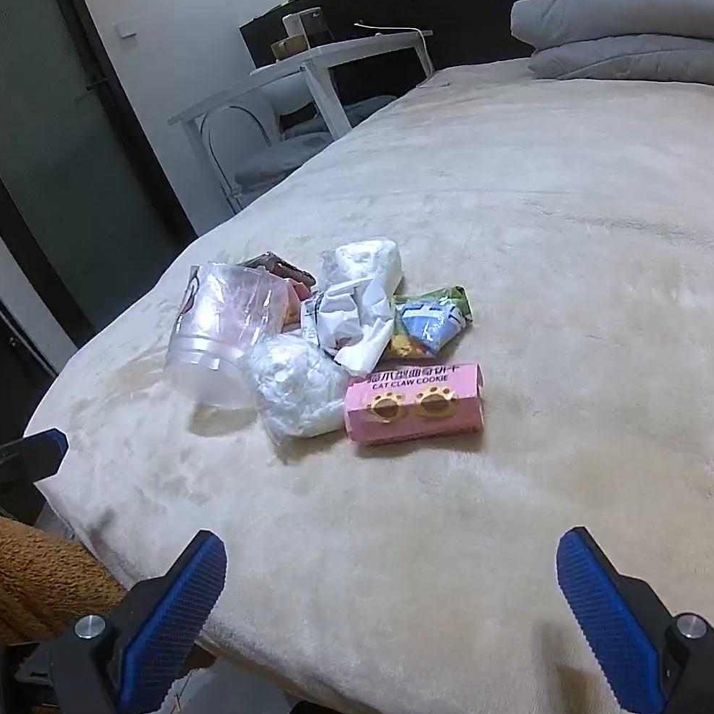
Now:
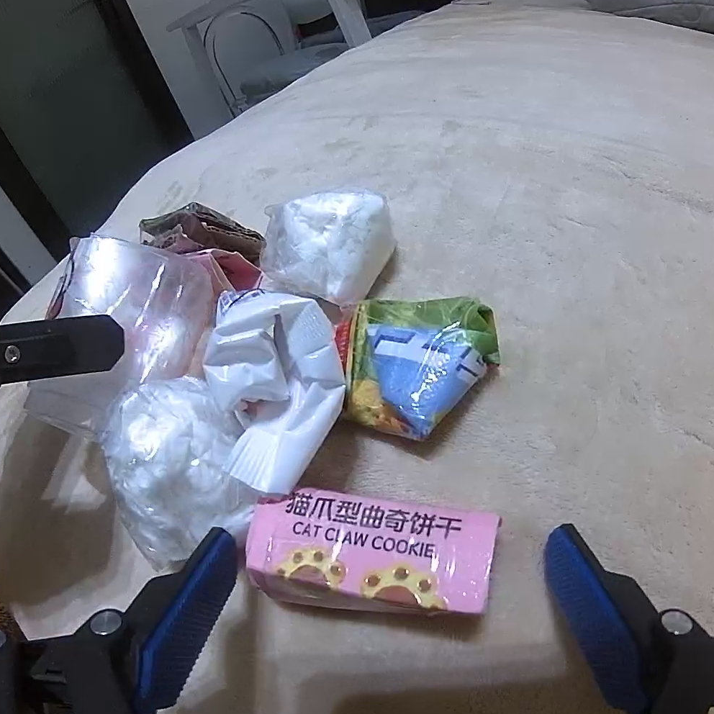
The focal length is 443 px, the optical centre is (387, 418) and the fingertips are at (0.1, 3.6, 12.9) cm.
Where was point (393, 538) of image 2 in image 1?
[426, 377]
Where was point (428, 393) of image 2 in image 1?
[434, 330]
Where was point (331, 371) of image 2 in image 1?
[386, 312]
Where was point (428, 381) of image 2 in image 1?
[433, 325]
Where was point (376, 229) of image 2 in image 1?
[393, 260]
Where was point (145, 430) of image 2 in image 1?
[280, 351]
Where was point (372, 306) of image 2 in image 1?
[397, 298]
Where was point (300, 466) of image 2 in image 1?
[374, 360]
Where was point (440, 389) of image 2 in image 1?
[440, 327]
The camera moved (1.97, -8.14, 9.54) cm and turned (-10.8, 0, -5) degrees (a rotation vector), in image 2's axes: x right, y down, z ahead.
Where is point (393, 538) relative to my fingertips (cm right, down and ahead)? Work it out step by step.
Same point in image 1: (426, 377)
Lens distortion: small
With the camera's turn undone = (426, 377) rotated by (10.8, 0, 5) degrees = (435, 294)
Parallax in y = 294 − 538 = -244 px
Pixels from centre = 294 − 418 = -124 px
Depth = (focal length × move down − pixels from centre × move ahead) ÷ parallax = (443 × (-8.14) − (-124) × 9.54) ÷ (-244) = (-3606.02 − (-1182.96)) ÷ (-244) = -2423.06 ÷ (-244) = 9.9 cm
Right of the camera = (x − centre x) × depth ÷ focal length = (393 − 387) × 9.9 ÷ 443 = 0.1 cm
Down from the camera = (y − centre y) × depth ÷ focal length = (538 − 418) × 9.9 ÷ 443 = 2.7 cm
From the fingertips = (right, down, depth) − fingertips = (0.1, 2.7, 9.9) − (0.1, 3.6, 12.9) = (0.0, -0.9, -3.0) cm
If I closed now, would that point be between the fingertips? maybe
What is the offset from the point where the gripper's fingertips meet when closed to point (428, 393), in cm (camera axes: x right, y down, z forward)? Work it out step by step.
Same point in image 1: (434, 330)
Lens distortion: small
With the camera's turn undone = (434, 330) rotated by (10.8, 0, 5) degrees = (448, 244)
Parallax in y = 244 − 393 = -149 px
Pixels from centre = 244 − 418 = -174 px
Depth = (focal length × move down − pixels from centre × move ahead) ÷ parallax = (443 × (-8.14) − (-174) × 9.54) ÷ (-149) = (-3606.02 − (-1659.96)) ÷ (-149) = -1946.06 ÷ (-149) = 13.1 cm
Right of the camera = (x − centre x) × depth ÷ focal length = (428 − 387) × 13.1 ÷ 443 = 1.2 cm
Down from the camera = (y − centre y) × depth ÷ focal length = (393 − 418) × 13.1 ÷ 443 = -0.7 cm
From the fingertips = (right, down, depth) − fingertips = (1.2, -0.7, 13.1) − (0.1, 3.6, 12.9) = (1.1, -4.3, 0.2) cm
If I closed now, would that point be between the fingertips? no
